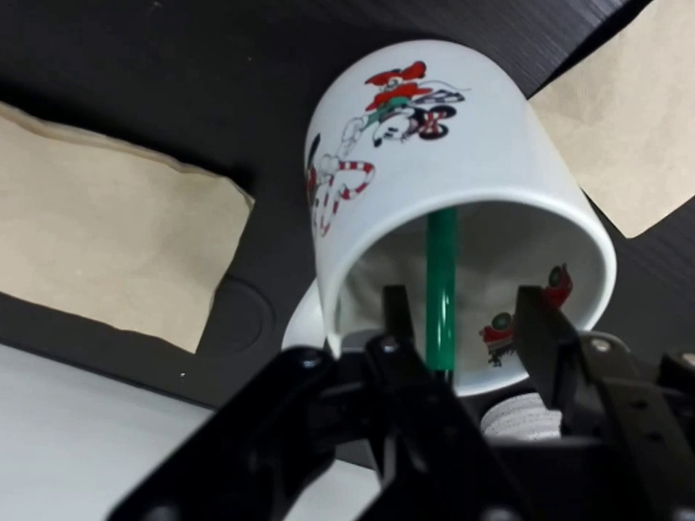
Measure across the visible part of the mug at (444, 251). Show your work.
True size ≈ 12.9 cm
Endpoints: (338, 77), (522, 378)
Size in the image = √((522 − 338)² + (378 − 77)²) = 353 px
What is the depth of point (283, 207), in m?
0.246
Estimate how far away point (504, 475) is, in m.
0.077
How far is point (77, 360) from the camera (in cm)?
29.2
